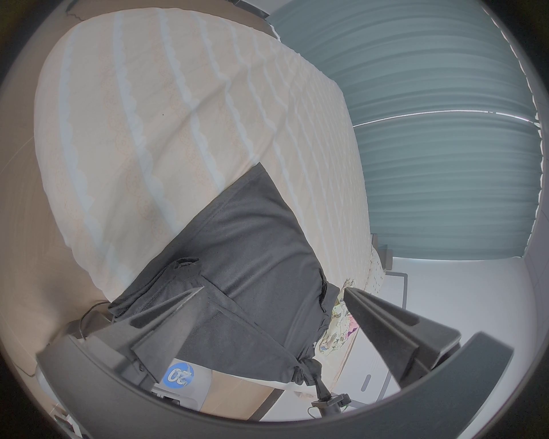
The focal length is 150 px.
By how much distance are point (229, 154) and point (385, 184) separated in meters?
1.75

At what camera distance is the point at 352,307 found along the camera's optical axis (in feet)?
0.26

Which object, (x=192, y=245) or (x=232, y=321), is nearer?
(x=192, y=245)

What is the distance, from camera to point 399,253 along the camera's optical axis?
1.63m

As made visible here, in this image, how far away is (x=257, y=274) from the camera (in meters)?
0.23

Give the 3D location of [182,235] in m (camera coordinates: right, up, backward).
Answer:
(-0.105, -0.019, -0.154)

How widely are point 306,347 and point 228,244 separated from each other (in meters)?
0.47

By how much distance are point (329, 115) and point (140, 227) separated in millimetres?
752

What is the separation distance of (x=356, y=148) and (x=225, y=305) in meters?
1.26

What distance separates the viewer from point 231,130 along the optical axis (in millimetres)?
202

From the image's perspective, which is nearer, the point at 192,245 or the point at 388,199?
the point at 192,245

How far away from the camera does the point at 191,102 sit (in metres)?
0.15

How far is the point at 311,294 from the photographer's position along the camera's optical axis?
386mm

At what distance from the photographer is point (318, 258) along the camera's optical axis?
421 mm

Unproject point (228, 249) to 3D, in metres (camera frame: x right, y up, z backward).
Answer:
(-0.061, -0.041, -0.196)

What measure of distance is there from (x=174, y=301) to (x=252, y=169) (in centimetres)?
20.3

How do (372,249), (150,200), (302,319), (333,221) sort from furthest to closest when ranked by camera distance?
(372,249) > (333,221) > (302,319) > (150,200)

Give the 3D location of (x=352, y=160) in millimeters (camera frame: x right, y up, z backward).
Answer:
(501, 372, -829)

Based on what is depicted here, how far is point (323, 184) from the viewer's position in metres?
0.45

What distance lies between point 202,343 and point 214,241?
149 millimetres

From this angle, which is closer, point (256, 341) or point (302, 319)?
point (256, 341)

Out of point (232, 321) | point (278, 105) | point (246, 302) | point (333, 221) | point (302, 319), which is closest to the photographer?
point (232, 321)

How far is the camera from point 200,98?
0.16m
